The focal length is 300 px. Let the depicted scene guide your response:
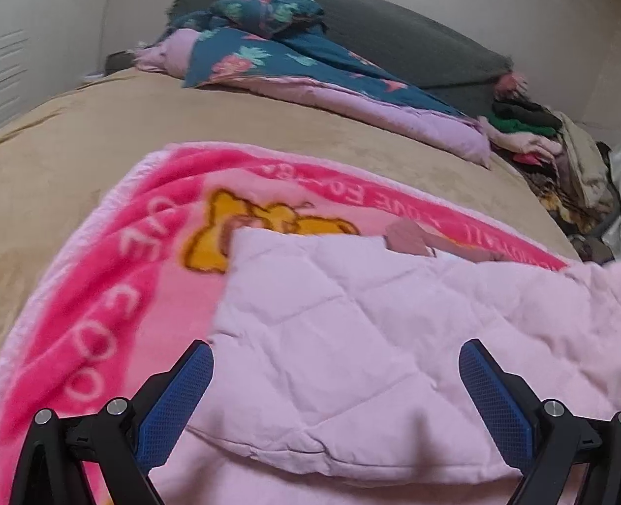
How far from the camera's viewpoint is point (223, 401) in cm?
16.4

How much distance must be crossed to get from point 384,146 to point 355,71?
47.9cm

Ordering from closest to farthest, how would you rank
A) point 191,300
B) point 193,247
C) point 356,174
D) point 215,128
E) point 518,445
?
point 518,445, point 191,300, point 193,247, point 356,174, point 215,128

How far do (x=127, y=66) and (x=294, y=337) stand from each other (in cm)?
191.6

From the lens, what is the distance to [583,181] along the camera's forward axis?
44.55 inches

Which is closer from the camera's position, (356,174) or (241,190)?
(241,190)

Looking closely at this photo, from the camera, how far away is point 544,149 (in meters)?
1.202

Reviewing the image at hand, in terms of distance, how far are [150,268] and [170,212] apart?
0.287ft

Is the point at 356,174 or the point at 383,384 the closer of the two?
the point at 383,384

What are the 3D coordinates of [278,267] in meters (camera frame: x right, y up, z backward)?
(-0.026, -0.012, -0.246)

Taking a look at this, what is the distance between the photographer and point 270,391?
0.171m

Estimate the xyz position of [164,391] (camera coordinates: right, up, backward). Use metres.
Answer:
(-0.045, -0.041, -0.077)

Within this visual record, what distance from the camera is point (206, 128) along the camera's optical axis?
0.645m

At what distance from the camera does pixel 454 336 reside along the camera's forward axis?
0.199 m

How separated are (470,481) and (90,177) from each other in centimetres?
60.4

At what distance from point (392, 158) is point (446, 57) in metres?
1.295

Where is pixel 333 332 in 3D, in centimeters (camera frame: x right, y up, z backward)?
(1.6, -5.6, -20.5)

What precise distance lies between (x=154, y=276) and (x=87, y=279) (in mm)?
75

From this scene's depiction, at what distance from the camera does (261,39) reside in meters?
0.973

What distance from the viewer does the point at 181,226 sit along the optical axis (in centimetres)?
33.6

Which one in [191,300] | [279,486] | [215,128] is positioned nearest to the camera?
[279,486]

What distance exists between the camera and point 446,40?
1.414 metres

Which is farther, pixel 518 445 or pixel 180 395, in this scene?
pixel 180 395
